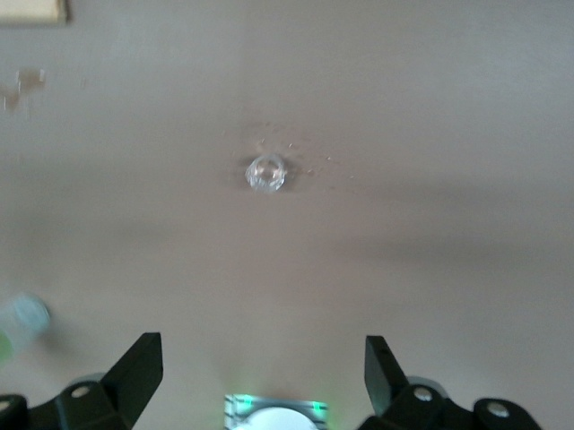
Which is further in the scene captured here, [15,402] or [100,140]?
[100,140]

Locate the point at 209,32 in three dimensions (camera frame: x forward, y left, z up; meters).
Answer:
(0.467, 0.108, 0.249)

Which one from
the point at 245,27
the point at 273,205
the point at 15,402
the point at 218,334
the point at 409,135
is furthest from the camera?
the point at 218,334

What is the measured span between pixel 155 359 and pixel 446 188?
493 millimetres

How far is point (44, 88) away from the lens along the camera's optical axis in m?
0.499

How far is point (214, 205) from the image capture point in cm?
54.8

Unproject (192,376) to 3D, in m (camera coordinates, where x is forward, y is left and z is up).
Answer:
(0.664, 0.186, -0.309)

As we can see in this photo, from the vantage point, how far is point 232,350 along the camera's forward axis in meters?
0.641

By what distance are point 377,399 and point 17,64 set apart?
0.622 metres

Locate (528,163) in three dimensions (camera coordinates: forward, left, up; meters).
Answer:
(0.509, -0.355, 0.079)

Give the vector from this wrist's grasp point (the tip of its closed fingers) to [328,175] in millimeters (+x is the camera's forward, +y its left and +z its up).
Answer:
(362, -71, 122)

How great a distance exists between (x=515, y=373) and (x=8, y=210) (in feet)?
3.055

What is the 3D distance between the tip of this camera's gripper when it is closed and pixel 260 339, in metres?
0.496

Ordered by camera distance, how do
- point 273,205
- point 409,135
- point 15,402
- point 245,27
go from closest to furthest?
point 15,402, point 245,27, point 409,135, point 273,205

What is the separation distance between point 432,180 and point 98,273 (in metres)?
0.573

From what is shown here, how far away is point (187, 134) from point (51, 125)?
20.7 centimetres

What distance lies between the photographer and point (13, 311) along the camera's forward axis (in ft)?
1.896

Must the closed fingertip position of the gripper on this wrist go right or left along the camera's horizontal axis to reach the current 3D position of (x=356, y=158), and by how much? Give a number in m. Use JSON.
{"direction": "right", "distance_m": 0.111}

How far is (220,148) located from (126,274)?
0.281 metres

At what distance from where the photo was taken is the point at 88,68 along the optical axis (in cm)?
48.8

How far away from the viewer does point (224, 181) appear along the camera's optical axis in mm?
535

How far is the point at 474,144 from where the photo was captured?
0.503m

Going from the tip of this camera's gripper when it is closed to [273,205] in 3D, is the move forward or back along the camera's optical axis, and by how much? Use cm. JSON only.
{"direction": "forward", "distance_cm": 38.1}

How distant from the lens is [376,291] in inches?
23.19

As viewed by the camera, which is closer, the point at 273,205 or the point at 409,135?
the point at 409,135

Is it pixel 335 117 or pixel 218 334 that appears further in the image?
pixel 218 334

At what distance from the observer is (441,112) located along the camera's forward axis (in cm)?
49.0
